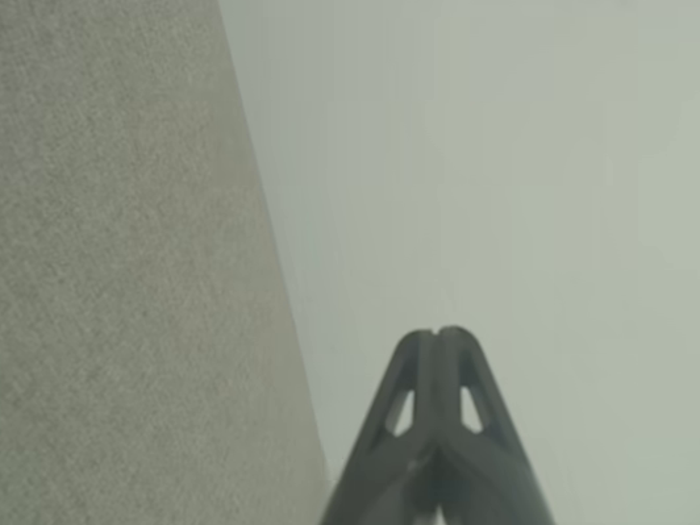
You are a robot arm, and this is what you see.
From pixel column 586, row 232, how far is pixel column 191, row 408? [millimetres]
Around 473 mm.

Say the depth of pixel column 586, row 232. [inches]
Its depth is about 25.6 in.

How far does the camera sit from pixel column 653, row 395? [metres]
I'd estimate 0.737 m.

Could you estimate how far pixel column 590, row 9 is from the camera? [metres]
I'd estimate 0.548 m.

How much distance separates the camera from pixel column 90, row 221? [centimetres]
Around 25.0 cm.

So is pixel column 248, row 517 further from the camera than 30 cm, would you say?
Yep.

